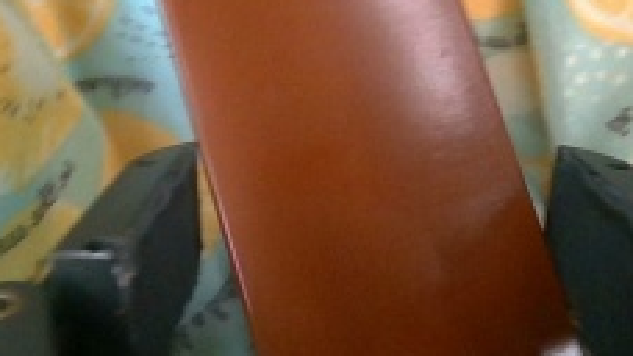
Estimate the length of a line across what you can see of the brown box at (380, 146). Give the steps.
Real span ≈ 4.5 cm
Opposite edges: (216, 194), (498, 113)
Apparent span = sqrt((498 - 216)^2 + (194 - 113)^2) = 293 px
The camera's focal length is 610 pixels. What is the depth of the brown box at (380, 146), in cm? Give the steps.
Depth = focal length * real span / apparent span = 610 * 4.5 / 293 = 9.4 cm
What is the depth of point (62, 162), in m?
0.093
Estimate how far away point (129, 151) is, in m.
0.141
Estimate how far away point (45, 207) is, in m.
0.089
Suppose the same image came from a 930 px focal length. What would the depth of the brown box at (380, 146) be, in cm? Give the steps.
Depth = focal length * real span / apparent span = 930 * 4.5 / 293 = 14.3 cm
